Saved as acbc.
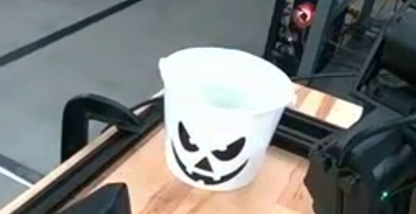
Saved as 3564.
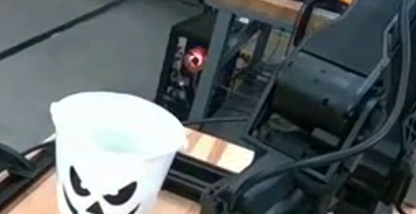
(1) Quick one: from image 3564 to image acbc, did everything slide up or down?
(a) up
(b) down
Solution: a
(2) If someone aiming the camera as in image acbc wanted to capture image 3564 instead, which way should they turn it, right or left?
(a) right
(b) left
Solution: a
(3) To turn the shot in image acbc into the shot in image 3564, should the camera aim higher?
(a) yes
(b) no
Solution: a
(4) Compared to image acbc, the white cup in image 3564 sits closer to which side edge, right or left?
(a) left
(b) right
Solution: a
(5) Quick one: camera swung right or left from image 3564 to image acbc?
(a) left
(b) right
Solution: a
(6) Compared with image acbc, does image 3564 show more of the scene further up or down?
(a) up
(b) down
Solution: a
